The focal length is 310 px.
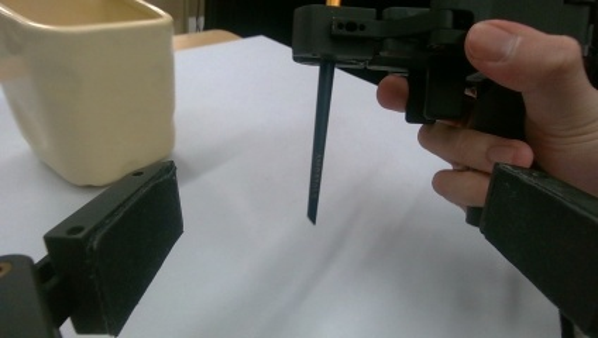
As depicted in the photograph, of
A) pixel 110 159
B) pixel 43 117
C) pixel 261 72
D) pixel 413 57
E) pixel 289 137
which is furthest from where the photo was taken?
pixel 261 72

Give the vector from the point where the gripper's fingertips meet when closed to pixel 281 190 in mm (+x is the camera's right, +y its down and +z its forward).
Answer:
(-25, 16, 146)

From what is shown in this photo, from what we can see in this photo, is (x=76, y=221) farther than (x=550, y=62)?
No

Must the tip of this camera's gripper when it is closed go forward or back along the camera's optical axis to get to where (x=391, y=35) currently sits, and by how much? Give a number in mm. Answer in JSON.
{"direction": "forward", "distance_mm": 19}

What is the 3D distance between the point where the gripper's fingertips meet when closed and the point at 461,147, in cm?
8.2

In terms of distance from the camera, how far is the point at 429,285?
215 mm

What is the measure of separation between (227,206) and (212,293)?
0.230 ft

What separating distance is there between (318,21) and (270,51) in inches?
15.84

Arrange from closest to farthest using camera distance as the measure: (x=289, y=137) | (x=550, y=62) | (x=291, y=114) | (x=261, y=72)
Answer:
(x=550, y=62) < (x=289, y=137) < (x=291, y=114) < (x=261, y=72)

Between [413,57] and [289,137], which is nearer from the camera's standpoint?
[413,57]

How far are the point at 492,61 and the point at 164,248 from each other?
5.09 inches

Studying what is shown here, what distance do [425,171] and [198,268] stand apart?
24.8 cm

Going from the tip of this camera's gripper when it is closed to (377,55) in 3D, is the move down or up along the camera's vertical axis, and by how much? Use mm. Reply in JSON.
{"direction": "up", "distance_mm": 55}

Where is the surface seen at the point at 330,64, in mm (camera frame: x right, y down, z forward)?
(16, -52, 152)

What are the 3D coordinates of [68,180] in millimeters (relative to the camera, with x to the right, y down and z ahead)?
(-158, 8, 207)

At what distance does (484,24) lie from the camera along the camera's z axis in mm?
112

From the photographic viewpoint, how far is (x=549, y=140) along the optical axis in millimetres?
141

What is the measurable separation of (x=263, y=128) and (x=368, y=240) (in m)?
0.162

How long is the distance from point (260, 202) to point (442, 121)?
0.465 feet

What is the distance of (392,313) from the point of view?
19.2 centimetres

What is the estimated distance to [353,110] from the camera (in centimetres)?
40.5

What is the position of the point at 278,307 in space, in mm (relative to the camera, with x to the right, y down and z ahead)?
(-12, 81, 179)

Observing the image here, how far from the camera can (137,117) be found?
20.4 centimetres

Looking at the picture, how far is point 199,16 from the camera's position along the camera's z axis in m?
1.691

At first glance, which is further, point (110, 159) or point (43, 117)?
point (110, 159)

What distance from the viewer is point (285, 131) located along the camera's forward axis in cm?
33.2

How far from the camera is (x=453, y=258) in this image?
23.9 centimetres
